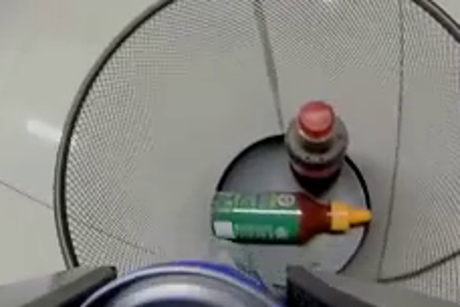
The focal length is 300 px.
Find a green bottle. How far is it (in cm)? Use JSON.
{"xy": [271, 219], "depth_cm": 32.3}
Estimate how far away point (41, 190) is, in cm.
52.1
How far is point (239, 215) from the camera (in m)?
0.331
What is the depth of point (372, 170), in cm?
35.8
